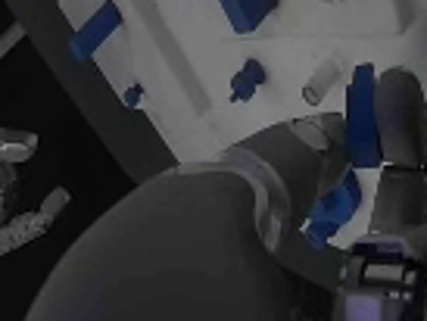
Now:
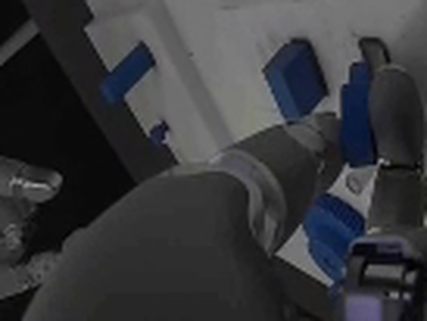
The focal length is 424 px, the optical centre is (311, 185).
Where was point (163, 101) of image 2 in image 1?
[131, 56]
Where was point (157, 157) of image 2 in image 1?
[133, 125]
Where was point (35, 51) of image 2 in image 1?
[21, 51]
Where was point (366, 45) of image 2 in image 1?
out of view
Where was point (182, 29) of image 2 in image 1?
out of view
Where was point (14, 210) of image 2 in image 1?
out of view
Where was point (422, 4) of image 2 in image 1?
out of view
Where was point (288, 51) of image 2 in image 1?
out of view
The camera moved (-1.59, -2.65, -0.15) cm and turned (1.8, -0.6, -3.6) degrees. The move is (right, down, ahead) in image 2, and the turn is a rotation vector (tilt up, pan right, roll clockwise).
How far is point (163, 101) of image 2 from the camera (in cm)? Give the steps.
Same point in image 1: (131, 56)
Lens distortion: too large to triangulate
Depth ≈ 31.2 cm
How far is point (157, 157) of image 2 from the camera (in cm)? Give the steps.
Same point in image 1: (133, 125)
Lens distortion: too large to triangulate
Depth ≈ 54.2 cm
